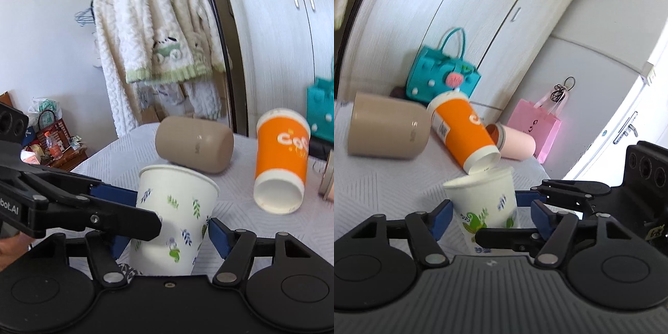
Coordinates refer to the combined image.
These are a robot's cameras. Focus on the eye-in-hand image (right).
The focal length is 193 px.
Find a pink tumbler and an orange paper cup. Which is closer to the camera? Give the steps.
Pink tumbler: pixel (514, 147), depth ≈ 37.6 cm
Orange paper cup: pixel (462, 134), depth ≈ 28.3 cm
Comparison: 28.3 < 37.6
Closer: orange paper cup
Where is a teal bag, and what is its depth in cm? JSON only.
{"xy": [441, 77], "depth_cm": 72.8}
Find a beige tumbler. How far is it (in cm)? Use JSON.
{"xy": [385, 128], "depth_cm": 19.0}
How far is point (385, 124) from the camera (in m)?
0.189
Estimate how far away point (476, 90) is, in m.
1.100
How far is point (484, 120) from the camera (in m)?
1.310
